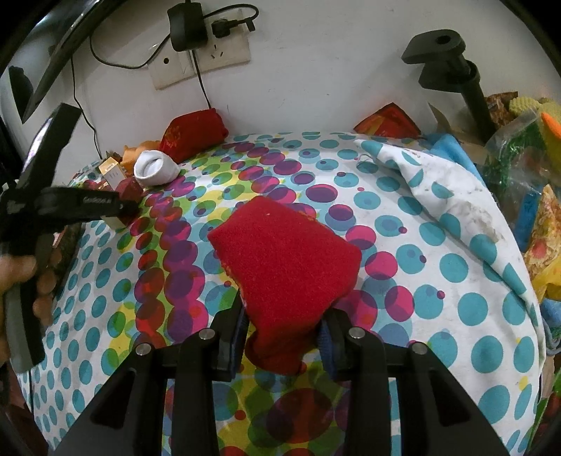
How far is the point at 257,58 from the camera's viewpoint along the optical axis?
20.5cm

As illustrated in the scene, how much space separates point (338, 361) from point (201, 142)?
0.985 ft

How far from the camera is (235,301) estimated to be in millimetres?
97

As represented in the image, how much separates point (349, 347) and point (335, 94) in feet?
0.915

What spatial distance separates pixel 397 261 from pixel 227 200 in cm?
15.7

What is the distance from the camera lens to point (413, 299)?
113 mm

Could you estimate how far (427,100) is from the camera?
0.190 meters

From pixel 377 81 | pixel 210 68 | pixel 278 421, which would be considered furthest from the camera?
pixel 210 68

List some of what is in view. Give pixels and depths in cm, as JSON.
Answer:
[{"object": "dotted tablecloth", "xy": [438, 267], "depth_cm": 12.2}, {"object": "red cloth", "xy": [284, 260], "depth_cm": 9.4}]

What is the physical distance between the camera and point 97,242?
202 mm

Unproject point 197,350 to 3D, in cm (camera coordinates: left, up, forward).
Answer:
(3.0, -4.0, 6.6)

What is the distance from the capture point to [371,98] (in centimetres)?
21.8

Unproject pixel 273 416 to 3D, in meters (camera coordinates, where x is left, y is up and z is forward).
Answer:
(0.004, -0.093, 0.084)

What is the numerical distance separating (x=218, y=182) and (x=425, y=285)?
0.709 ft

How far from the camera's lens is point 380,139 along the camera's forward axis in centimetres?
24.2

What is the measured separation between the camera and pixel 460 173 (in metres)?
0.124

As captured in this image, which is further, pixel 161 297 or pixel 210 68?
pixel 210 68

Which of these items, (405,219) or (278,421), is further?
(405,219)
